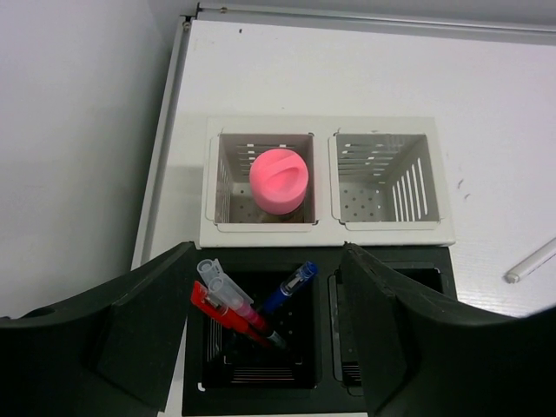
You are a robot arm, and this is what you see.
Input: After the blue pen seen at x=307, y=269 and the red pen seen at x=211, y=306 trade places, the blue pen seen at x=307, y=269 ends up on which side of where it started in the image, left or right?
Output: left
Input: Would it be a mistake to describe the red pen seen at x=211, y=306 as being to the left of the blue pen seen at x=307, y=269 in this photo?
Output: no
